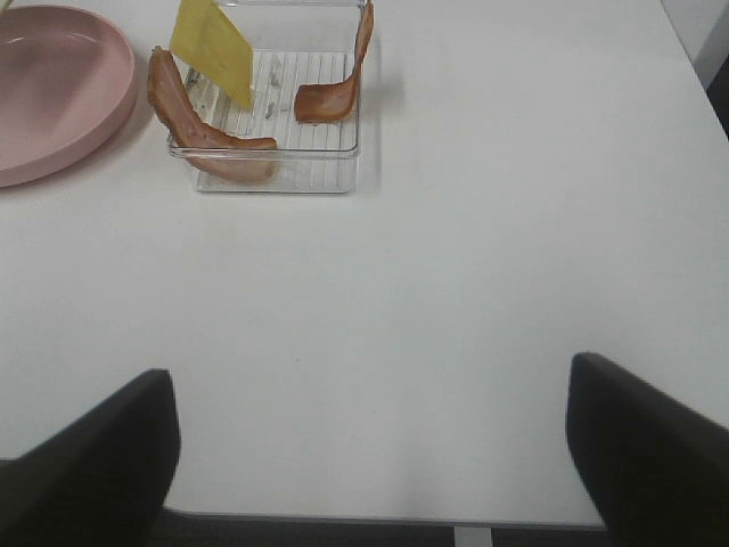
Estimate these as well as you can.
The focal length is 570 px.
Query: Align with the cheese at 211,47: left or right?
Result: Left
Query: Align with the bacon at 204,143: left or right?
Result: Left
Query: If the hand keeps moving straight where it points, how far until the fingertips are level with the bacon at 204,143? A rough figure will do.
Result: ~31 cm
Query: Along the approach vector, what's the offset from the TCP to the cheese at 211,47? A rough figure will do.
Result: ~38 cm
